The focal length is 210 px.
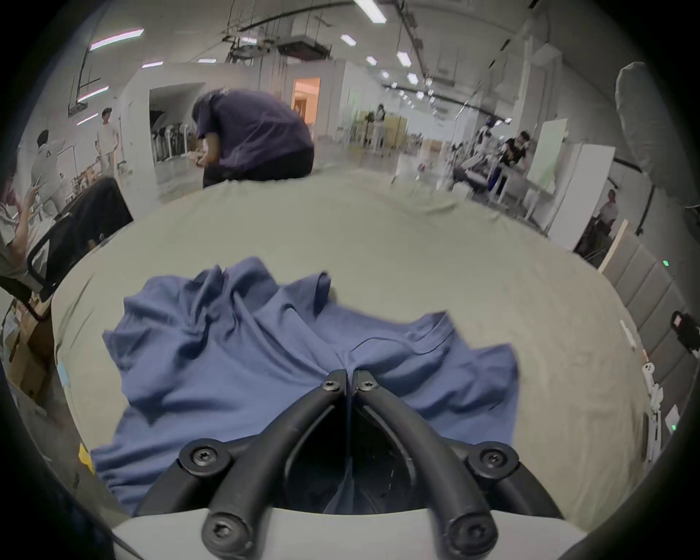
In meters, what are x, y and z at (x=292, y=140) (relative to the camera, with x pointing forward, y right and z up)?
(0.628, -0.208, 0.511)

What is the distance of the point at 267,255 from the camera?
1.066 feet

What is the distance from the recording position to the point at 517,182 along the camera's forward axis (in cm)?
341.2

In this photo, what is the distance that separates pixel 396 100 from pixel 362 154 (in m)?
2.170

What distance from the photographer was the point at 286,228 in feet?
1.312

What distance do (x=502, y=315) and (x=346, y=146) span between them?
21.760 feet

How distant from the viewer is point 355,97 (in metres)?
4.682

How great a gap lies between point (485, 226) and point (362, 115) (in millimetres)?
6508

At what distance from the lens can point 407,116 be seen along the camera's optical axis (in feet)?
15.035

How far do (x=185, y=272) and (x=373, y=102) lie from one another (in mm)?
6834

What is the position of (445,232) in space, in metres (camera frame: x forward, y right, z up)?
(0.468, 0.234, 0.119)

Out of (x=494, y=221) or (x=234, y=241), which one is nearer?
(x=234, y=241)

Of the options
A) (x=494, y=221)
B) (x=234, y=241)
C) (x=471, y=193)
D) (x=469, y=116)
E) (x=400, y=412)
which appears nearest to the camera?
(x=400, y=412)

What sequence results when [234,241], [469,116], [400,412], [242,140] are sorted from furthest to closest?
[469,116] > [242,140] > [234,241] > [400,412]

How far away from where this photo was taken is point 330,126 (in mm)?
5297

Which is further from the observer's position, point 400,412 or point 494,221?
point 494,221

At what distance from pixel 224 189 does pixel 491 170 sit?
4.360m

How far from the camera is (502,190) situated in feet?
10.530

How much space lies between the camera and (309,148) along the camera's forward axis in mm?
705

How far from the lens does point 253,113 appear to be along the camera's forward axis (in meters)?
0.536

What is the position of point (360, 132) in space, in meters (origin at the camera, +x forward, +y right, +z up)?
(5.082, 0.310, 4.334)

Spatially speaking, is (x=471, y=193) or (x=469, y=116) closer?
(x=471, y=193)

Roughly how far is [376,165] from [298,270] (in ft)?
13.693
